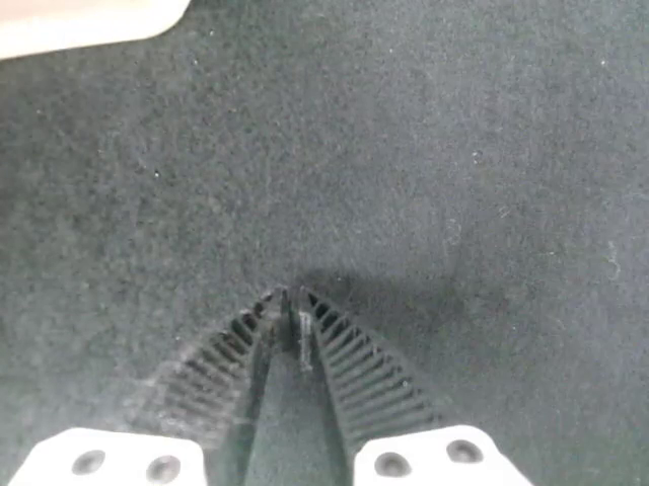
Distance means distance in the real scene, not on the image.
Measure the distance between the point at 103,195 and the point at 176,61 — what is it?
0.043m

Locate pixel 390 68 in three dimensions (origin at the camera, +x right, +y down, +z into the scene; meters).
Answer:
(0.021, -0.049, 0.136)

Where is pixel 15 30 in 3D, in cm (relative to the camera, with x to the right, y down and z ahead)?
(-8.0, -5.4, 12.1)

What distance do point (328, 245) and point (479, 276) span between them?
0.150 feet

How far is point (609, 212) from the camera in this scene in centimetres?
14.1

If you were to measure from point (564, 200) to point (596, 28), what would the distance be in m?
0.056

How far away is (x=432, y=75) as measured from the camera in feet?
0.450

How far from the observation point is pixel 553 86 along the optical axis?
0.463ft

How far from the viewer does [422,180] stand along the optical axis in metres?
0.137

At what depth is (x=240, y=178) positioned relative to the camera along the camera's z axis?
133 mm

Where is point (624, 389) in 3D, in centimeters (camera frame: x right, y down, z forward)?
(9.1, 4.6, 13.8)

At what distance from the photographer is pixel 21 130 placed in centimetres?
12.4

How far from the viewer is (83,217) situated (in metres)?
0.126

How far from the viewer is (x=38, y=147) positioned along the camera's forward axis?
0.124 m

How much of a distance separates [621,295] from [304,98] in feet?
0.366

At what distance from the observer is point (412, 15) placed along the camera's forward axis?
0.137 meters

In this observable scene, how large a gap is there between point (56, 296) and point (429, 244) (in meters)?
0.105

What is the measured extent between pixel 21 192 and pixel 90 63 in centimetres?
4.0
